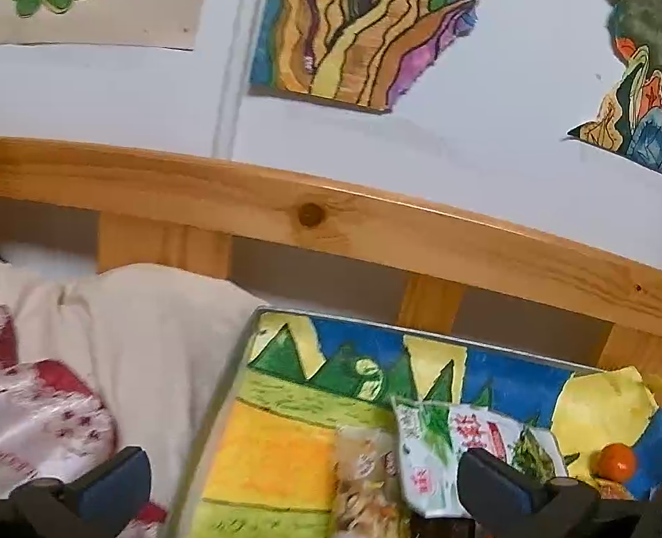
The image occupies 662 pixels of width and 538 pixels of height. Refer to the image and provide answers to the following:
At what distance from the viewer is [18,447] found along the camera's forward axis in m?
0.240

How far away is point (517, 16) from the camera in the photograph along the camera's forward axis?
395 millimetres

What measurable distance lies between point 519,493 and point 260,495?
234mm

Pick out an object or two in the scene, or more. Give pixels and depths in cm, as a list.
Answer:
- wooden headboard rail (371, 222): 38.8 cm

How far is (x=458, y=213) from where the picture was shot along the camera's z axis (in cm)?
38.5

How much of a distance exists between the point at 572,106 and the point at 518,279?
0.174m

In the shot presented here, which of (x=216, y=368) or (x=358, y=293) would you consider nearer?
(x=216, y=368)

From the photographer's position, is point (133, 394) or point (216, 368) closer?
point (133, 394)

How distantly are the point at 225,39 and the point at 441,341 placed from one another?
0.317 metres

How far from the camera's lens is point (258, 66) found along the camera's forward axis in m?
0.422

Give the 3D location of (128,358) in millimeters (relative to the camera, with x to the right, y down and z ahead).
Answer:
(-140, 60, 334)

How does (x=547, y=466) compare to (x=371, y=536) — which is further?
(x=547, y=466)

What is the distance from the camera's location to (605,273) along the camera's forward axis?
383 mm

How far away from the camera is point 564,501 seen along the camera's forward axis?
0.084m

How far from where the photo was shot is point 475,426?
338 millimetres

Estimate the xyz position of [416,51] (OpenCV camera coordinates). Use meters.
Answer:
(0.074, -0.188, 0.412)

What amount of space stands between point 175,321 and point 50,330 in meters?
0.093

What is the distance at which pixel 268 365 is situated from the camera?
1.281 ft
